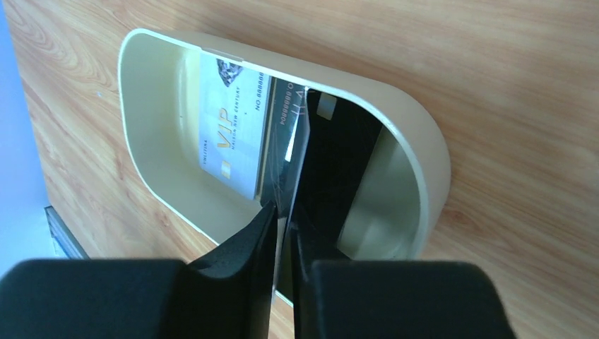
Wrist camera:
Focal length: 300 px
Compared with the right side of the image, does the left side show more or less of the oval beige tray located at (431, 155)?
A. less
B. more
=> A. less
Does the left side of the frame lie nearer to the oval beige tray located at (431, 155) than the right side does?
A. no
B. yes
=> A. no
